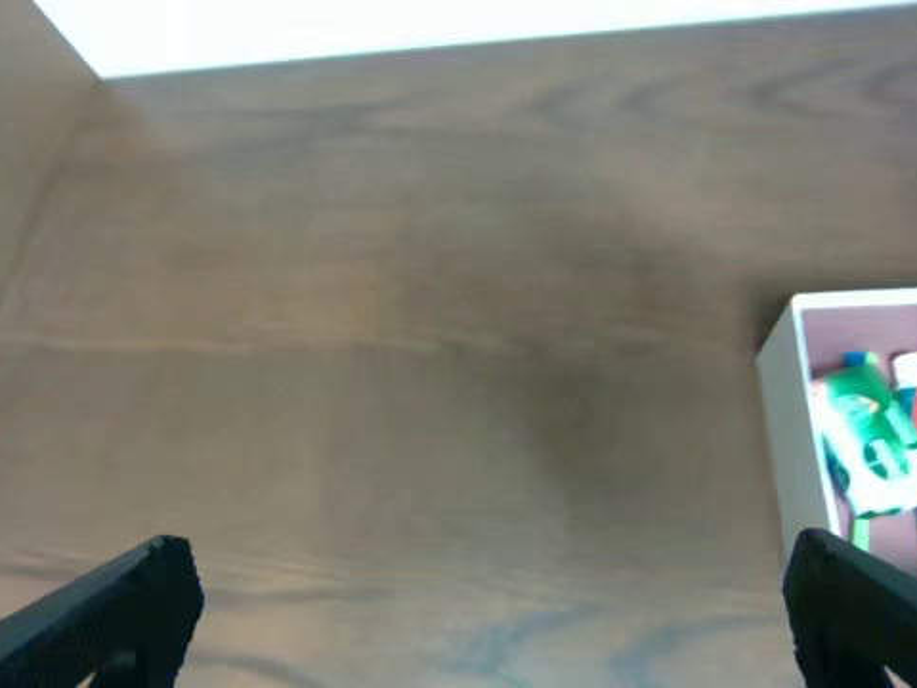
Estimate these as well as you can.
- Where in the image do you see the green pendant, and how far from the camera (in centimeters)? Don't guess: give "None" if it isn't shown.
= None
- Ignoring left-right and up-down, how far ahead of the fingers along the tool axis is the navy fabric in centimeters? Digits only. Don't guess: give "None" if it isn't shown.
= None
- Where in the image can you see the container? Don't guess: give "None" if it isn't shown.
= (784, 364)
